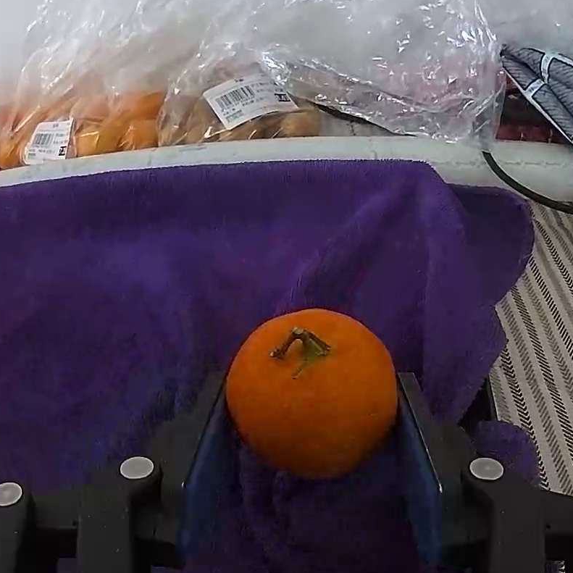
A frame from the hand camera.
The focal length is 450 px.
Question: If the robot picked up the purple towel seen at (71, 311), which horizontal direction would it need to carry it to reach the orange seen at (312, 396)?
Answer: Right

Question: Does the orange seen at (312, 396) have a width smaller than 6 centimeters? True or false?
Answer: True

Question: Is the orange seen at (312, 396) at a larger or smaller distance from the camera than the purple towel seen at (71, 311)? Say farther or closer.
Answer: Closer

